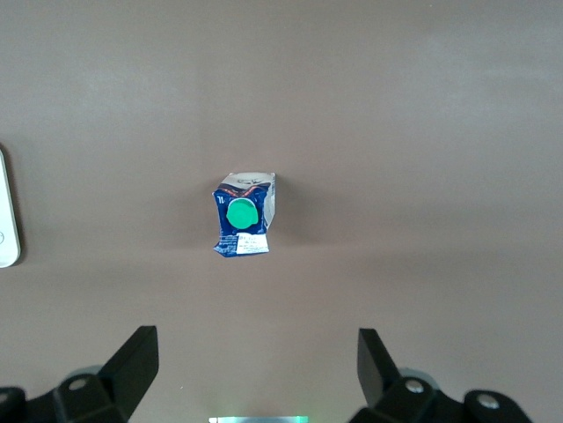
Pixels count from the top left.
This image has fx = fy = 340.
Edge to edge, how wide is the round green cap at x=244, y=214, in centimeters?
3.5cm.

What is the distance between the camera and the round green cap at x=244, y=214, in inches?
14.6in.

